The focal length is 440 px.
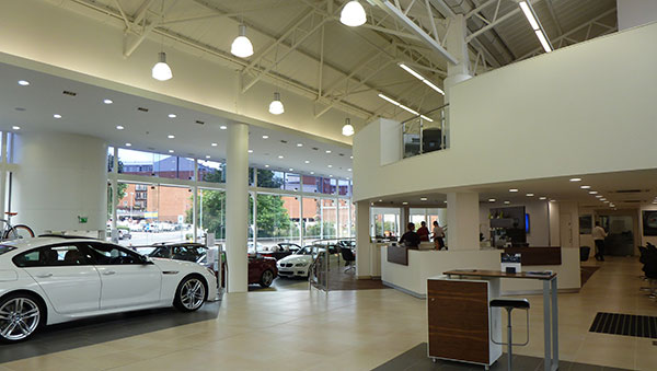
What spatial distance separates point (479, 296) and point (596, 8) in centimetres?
1250

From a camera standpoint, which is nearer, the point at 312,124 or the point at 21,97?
the point at 21,97

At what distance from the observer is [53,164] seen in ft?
43.0

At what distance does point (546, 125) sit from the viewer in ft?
22.7

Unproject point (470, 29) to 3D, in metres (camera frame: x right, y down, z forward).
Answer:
(4.16, -4.59, 12.91)

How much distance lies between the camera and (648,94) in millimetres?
5945

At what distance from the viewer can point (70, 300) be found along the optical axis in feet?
19.3

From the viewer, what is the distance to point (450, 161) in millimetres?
8578

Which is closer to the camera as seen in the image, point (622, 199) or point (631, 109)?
point (631, 109)

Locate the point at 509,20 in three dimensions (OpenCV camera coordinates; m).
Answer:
(5.29, -4.82, 12.84)

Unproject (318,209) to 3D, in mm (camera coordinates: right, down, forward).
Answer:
(-624, 1445, 26391)

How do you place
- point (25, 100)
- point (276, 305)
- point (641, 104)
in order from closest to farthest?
point (641, 104) < point (276, 305) < point (25, 100)

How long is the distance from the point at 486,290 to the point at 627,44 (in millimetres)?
4313

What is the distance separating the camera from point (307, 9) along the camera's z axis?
12016 millimetres

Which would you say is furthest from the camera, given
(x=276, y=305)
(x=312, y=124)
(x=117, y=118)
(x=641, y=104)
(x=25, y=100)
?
(x=312, y=124)

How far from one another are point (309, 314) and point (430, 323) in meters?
3.24

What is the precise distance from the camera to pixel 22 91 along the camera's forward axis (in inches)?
375

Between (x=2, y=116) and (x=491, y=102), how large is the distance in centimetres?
1193

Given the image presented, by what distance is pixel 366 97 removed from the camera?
1823cm

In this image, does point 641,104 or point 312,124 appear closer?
point 641,104

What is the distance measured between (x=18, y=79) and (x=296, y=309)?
717cm

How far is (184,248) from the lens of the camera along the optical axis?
1093 cm

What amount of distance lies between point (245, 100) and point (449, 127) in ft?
22.6
